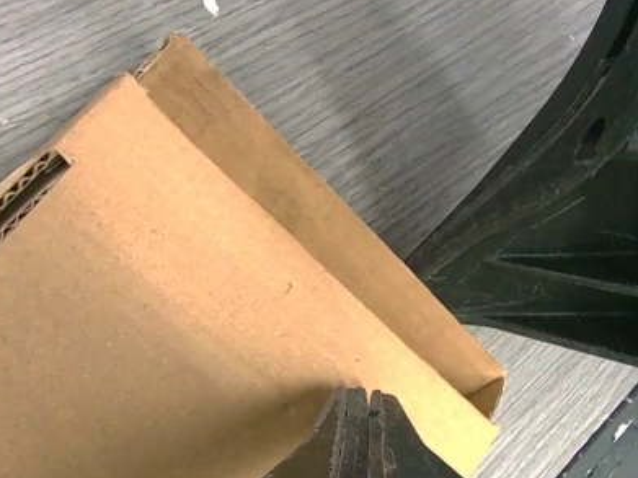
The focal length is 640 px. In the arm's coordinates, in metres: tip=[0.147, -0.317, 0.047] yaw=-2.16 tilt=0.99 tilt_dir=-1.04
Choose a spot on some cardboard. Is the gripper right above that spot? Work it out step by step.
Cardboard: at (141, 323)
Where the gripper would land: (300, 391)
Gap right in the picture ≈ -0.050 m
Gap up in the picture ≈ 0.019 m
Picture right, in the arm's axes = (cos(yaw), sin(yaw)) = (cos(-2.16), sin(-2.16)) = (-0.556, -0.831)
Picture up, in the arm's axes = (-sin(yaw), cos(yaw)) = (0.831, -0.556)
Move = gap right × picture right + gap up × picture up = -0.050 × (-0.556, -0.831) + 0.019 × (0.831, -0.556) = (0.044, 0.031) m
New position = tip + move = (0.147, -0.317) + (0.044, 0.031) = (0.191, -0.286) m
Length of the move = √(0.044² + 0.031²) = 0.054 m
Lined up (within 0.02 m)? 0.054 ≥ 0.02, so no
